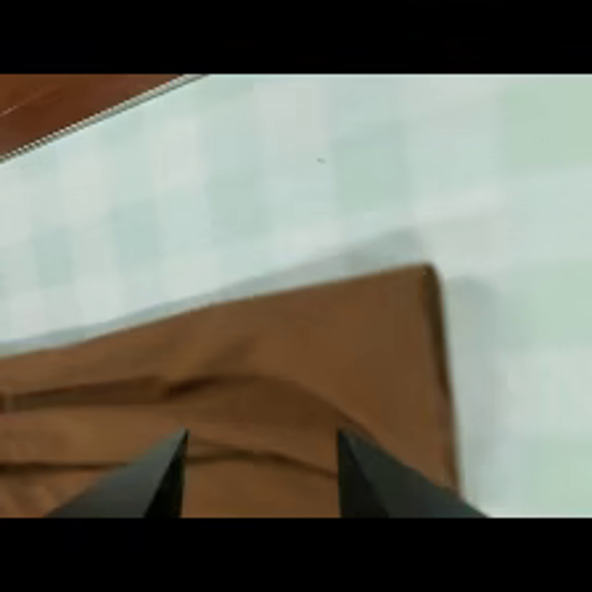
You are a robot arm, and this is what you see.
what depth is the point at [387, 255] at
Depth: 12.0 in.

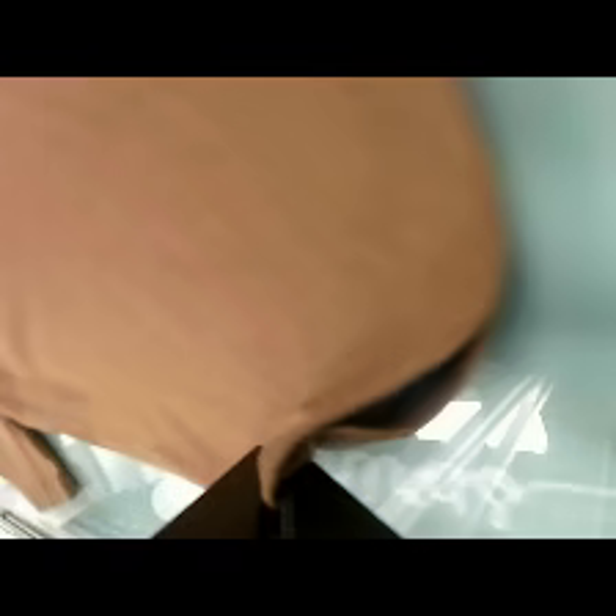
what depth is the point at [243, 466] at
Depth: 6.9 in.

